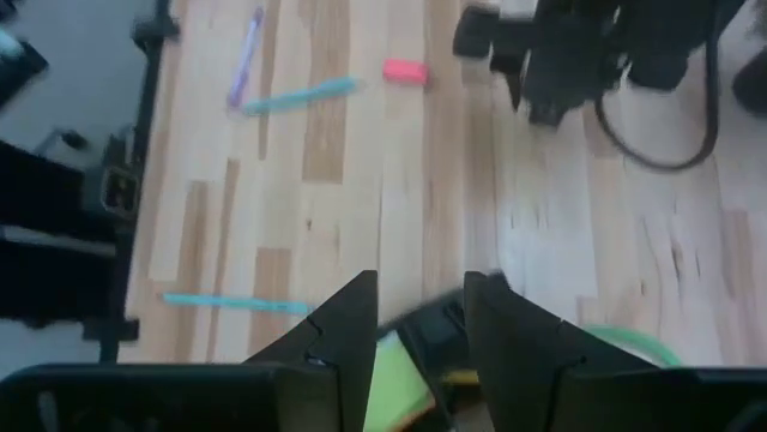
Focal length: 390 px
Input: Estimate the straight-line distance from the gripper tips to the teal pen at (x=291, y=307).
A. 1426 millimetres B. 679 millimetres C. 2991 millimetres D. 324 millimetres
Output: D. 324 millimetres
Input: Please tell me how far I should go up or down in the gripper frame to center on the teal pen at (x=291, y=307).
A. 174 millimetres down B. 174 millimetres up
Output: A. 174 millimetres down
